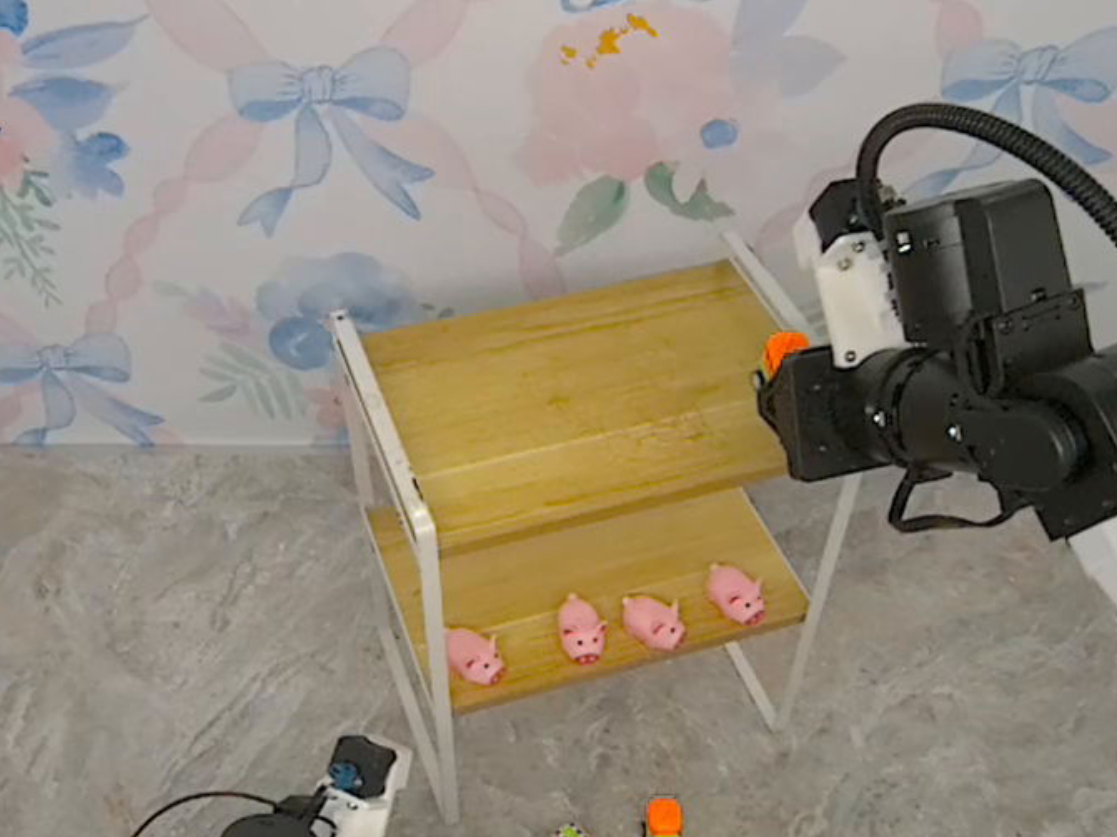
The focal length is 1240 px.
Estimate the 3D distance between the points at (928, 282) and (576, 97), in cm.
52.2
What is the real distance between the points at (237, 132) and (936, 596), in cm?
72.2
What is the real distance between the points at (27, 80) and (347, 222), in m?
0.269
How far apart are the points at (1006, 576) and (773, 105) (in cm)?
47.0
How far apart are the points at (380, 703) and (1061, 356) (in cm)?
65.3
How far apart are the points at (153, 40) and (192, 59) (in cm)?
3.0
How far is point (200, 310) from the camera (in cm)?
113.5
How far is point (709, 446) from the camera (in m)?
0.773
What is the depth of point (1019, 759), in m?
1.019
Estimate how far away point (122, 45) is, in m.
0.947
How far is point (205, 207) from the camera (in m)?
1.053
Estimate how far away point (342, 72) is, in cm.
96.7
